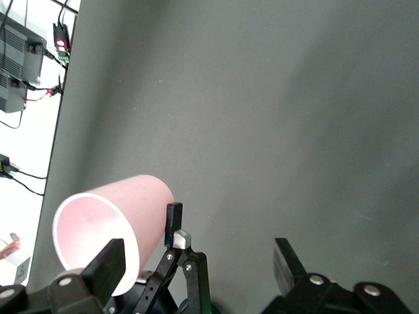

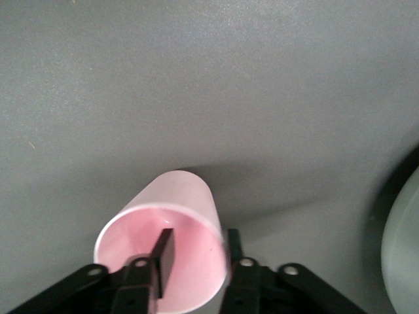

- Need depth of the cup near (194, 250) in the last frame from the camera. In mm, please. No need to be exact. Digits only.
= 180
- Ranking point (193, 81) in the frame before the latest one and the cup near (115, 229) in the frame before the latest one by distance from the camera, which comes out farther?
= point (193, 81) in the frame before the latest one
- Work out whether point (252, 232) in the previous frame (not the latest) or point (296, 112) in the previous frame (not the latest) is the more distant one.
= point (252, 232) in the previous frame (not the latest)
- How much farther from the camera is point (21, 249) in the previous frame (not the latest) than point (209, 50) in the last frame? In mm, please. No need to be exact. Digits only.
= 779
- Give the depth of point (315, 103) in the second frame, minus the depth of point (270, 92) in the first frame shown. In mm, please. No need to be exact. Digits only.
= -349
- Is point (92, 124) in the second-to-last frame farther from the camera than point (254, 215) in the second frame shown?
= yes
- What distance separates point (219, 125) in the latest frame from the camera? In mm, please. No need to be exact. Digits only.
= 201
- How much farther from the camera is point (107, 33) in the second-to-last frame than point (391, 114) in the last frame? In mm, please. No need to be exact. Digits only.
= 381
